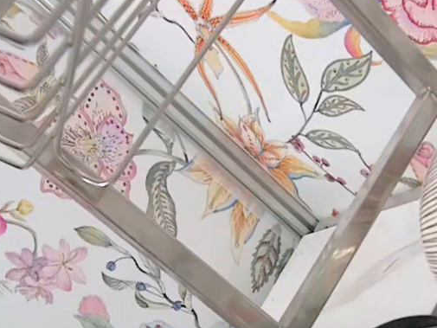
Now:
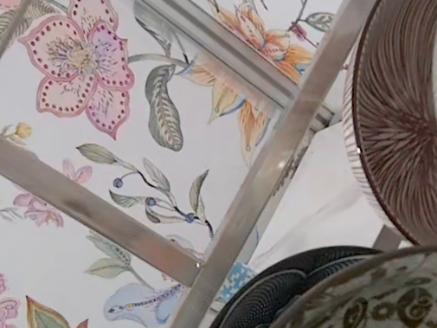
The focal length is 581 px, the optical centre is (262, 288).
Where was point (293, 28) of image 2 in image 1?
[292, 140]
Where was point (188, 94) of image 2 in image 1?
[185, 190]
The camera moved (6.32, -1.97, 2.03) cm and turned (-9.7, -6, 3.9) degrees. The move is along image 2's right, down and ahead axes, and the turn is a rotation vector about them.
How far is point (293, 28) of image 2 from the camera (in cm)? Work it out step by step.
Match in image 1: (292, 140)
Lens distortion: small, but non-square pixels can throw off triangulation
Depth by eye ≈ 68.6 cm
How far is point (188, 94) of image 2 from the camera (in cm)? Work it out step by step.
Match in image 1: (185, 190)
Lens distortion: small, but non-square pixels can throw off triangulation
Depth by eye ≈ 79.2 cm
